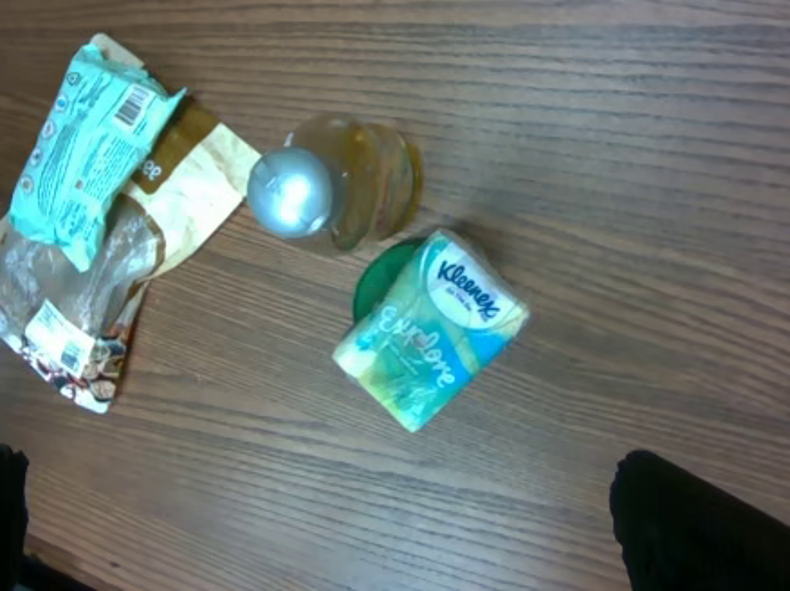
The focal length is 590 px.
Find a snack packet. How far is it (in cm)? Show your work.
Location: (60, 310)
Endpoints: (21, 353), (199, 106)
Span in pixels = sqrt((199 - 21)**2 + (353 - 106)**2) = 304 px
Real span ~ 21.7 cm
Distance from the camera = focal length * real span / span in pixels = 590 * 21.7 / 304 = 42.1 cm
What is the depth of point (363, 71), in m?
0.348
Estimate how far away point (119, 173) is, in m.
0.354
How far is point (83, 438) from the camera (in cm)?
44.7
